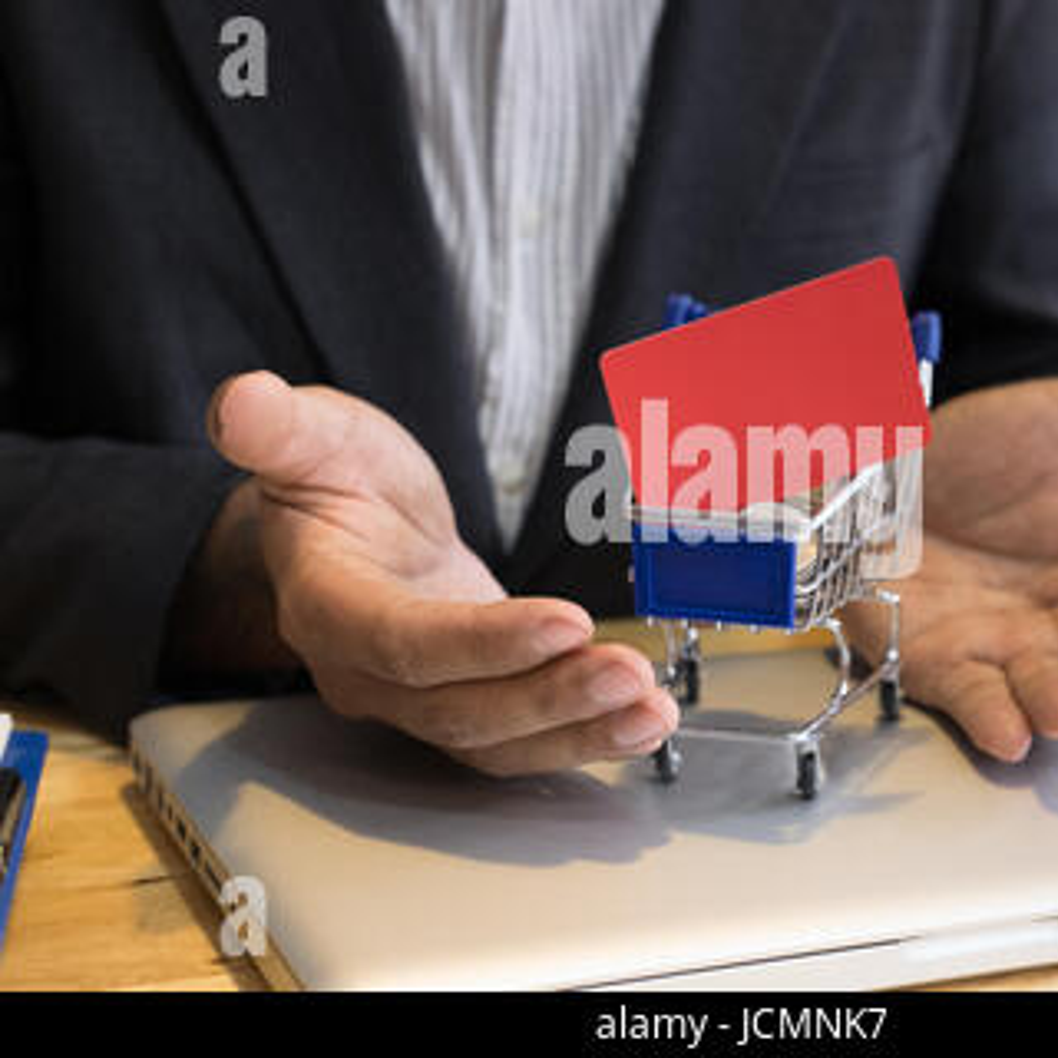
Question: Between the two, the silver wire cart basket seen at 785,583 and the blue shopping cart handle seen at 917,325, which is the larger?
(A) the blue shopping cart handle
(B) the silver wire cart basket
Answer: B

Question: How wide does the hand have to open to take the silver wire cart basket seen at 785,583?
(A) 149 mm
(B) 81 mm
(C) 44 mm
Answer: B

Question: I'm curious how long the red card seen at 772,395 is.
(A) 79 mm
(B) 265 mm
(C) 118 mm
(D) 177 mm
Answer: A

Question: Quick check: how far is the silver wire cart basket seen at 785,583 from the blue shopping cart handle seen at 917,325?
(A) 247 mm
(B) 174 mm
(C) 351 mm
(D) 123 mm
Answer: D

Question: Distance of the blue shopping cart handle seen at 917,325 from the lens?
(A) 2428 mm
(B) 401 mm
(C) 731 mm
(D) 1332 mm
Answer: C

